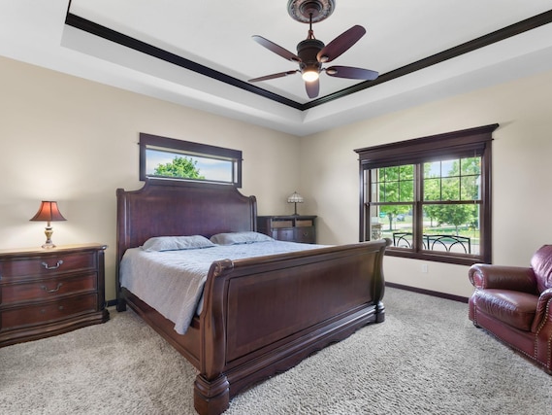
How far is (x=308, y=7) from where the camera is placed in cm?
239

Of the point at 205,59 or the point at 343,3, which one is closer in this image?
the point at 343,3

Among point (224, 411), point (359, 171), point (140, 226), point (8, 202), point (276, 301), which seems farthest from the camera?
point (359, 171)

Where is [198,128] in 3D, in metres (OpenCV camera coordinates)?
(-1.21, -1.23, 4.40)

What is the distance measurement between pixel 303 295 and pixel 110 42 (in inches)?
130

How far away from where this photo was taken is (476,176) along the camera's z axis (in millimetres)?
3667

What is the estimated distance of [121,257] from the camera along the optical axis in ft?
11.6

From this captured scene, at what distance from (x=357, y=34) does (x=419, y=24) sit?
3.85 feet

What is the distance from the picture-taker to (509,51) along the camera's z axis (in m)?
2.82

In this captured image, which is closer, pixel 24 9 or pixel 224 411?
pixel 224 411

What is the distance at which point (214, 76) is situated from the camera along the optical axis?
385 centimetres

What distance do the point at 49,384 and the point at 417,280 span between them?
4.27m

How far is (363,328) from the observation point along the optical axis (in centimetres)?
285

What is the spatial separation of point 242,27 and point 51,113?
2356 mm

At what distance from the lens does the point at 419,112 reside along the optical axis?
13.4ft

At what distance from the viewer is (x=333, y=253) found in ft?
8.19

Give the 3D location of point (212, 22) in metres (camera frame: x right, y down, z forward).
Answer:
(-0.63, -1.85, 2.81)

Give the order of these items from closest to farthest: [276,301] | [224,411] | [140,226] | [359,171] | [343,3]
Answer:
[224,411] < [276,301] < [343,3] < [140,226] < [359,171]

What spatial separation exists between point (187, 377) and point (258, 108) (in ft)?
12.0

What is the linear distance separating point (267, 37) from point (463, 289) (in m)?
3.98

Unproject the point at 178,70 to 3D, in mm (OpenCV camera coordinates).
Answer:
(-1215, -1723, 3553)

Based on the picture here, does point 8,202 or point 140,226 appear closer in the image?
point 8,202

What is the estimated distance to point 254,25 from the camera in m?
2.84
